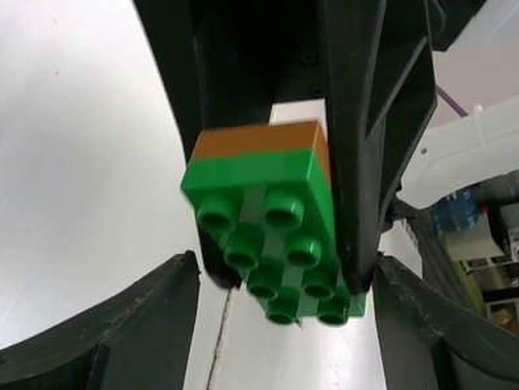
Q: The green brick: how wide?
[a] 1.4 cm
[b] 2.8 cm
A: [b] 2.8 cm
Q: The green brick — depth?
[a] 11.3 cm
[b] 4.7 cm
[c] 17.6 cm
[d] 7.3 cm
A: [a] 11.3 cm
